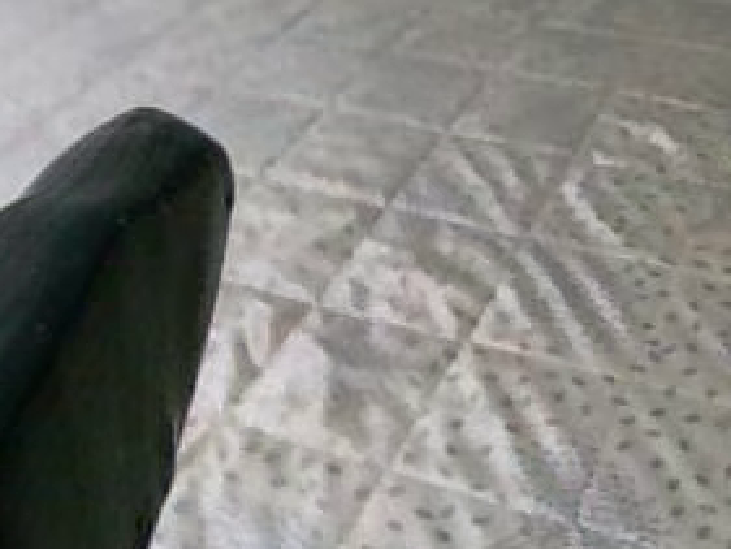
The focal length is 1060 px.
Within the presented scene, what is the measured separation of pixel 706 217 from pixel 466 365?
7.94 inches

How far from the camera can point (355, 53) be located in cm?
85.8

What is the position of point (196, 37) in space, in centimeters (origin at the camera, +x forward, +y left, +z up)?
(89.1, 14.0, 19.8)

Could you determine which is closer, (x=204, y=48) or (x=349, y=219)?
(x=349, y=219)

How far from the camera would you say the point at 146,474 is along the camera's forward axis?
89mm

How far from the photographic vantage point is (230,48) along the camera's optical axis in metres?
0.877

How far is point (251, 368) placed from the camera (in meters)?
0.613

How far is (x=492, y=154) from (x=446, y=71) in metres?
0.119

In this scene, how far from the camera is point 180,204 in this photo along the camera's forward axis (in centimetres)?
9.0

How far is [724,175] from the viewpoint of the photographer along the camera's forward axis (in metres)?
0.707

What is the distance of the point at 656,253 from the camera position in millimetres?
653

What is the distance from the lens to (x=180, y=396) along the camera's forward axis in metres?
0.097

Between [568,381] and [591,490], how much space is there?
0.071 meters

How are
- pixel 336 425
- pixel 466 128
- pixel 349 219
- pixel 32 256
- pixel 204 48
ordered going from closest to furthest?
pixel 32 256, pixel 336 425, pixel 349 219, pixel 466 128, pixel 204 48

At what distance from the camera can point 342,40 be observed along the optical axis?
87.4 centimetres

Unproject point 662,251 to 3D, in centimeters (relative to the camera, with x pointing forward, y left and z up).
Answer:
(65.5, -18.7, 1.4)

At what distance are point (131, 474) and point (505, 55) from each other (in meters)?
0.791

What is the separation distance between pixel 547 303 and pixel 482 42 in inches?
12.13

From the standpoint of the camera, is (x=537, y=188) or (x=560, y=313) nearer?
(x=560, y=313)

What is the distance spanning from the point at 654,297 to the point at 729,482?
0.434 ft

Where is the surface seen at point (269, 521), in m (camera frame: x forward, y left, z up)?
(0.538, 0.044, -0.116)

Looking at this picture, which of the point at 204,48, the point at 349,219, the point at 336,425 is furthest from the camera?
the point at 204,48

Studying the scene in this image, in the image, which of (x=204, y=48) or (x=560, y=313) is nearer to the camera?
(x=560, y=313)
